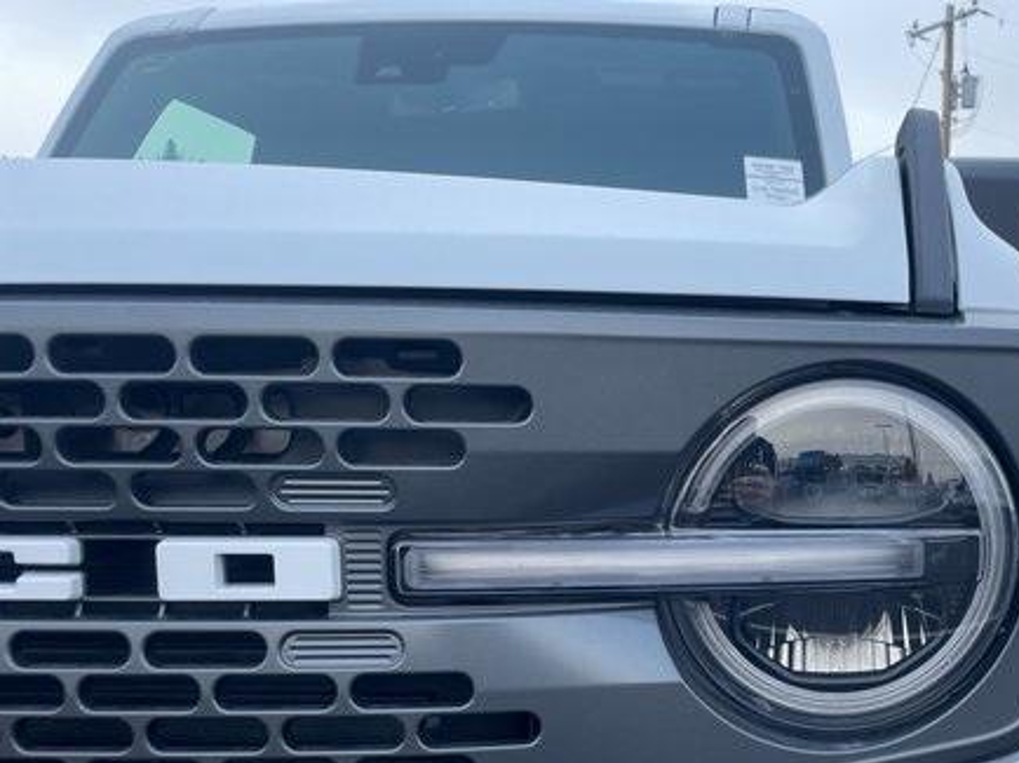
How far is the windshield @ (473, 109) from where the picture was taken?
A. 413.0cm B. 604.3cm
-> A
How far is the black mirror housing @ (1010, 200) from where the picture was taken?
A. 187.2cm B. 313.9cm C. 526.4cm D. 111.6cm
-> B
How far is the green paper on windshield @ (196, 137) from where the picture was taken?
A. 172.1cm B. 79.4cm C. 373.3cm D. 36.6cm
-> C
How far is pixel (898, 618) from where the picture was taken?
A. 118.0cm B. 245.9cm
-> B
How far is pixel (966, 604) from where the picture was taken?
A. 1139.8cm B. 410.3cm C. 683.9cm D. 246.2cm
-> D
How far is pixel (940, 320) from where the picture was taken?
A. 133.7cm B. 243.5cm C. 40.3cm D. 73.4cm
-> B
